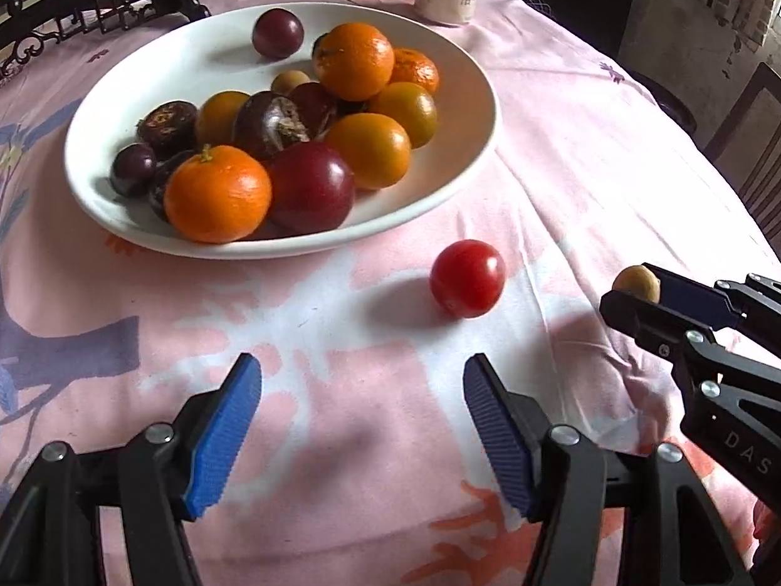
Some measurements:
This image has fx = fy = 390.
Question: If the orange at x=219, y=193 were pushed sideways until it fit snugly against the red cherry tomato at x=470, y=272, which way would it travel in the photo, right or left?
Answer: right

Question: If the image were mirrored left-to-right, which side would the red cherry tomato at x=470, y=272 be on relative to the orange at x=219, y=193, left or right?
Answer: left

